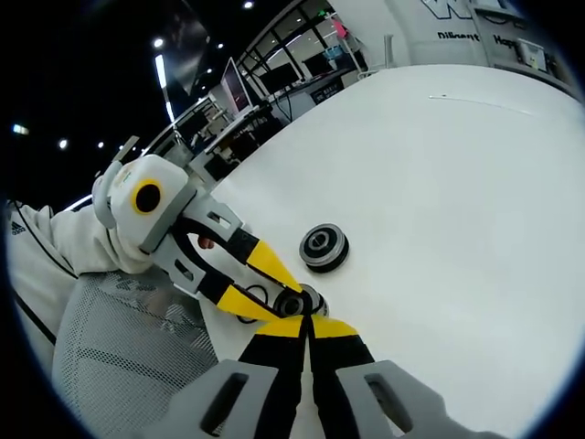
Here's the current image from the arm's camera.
Of the spot at 239,289 and the spot at 260,297, which is a longer way from the camera?
Answer:
the spot at 260,297
Of the spot at 291,292 and the spot at 386,176, which is a longer way from the camera?
Answer:
the spot at 386,176
Of the spot at 227,323 and the spot at 297,112, which is a longer way from the camera?
Answer:
the spot at 297,112
Straight-line distance, the spot at 227,323 to the spot at 222,300, in millimetres? Roughly is fine.
Answer:
79 mm
The spot at 386,176 is how far from the spot at 239,289, in millimetres? Roughly is fine.
Answer:
190 mm
How far are the spot at 291,292 and the spot at 260,297 from each other, in millimetres? Roughly is fine.
Answer:
56 mm
